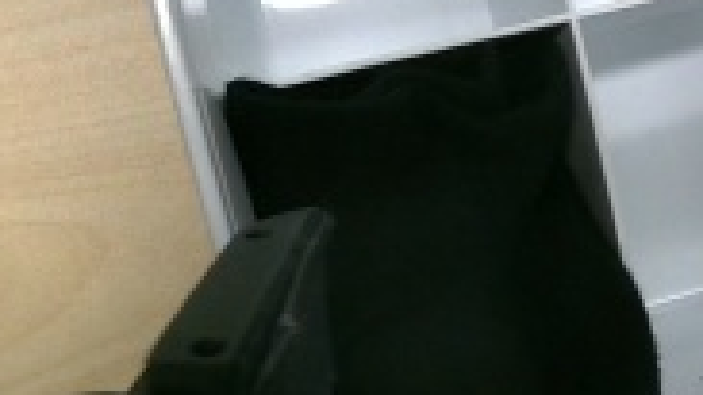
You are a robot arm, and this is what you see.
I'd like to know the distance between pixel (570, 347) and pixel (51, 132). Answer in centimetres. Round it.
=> 12 cm.
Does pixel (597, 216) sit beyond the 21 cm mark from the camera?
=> No.
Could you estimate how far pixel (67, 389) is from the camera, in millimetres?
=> 193 mm.
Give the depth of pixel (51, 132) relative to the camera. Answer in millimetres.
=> 189 mm.
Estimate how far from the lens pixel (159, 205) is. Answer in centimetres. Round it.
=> 19 cm.
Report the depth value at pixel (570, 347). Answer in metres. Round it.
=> 0.14 m.
